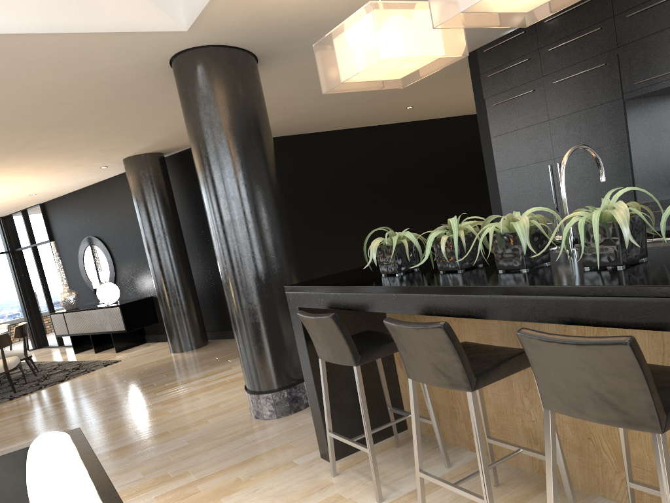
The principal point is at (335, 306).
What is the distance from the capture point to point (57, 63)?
12.4 ft

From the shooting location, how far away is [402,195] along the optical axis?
382 inches

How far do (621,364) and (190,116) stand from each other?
3.55 meters

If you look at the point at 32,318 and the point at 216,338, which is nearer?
the point at 216,338

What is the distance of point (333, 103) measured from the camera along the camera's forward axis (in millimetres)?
6947

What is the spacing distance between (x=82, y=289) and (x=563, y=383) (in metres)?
10.3

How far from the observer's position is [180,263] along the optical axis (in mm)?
7996

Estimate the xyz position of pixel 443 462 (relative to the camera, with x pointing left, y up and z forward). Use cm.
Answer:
(-59, -84, 313)

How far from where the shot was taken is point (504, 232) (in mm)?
2195

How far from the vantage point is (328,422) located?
3157 millimetres

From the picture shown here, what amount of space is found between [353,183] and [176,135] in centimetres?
315

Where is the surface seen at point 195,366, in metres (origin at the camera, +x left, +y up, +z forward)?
(1.67, -0.72, 6.96)

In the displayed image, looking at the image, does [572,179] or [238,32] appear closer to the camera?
[238,32]

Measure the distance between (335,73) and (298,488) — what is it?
2.19m

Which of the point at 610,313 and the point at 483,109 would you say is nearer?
the point at 610,313

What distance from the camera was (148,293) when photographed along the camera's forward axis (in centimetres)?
934

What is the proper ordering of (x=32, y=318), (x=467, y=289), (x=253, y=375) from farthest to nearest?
(x=32, y=318) → (x=253, y=375) → (x=467, y=289)

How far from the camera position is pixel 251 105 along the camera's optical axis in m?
4.28

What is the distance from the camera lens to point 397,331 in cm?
228

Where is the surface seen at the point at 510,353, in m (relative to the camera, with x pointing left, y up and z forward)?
(-0.69, -0.18, 2.27)

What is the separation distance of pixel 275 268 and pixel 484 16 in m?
2.41

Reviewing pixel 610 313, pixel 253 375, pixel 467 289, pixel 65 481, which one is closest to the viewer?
pixel 610 313

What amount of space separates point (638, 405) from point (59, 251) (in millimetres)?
10976
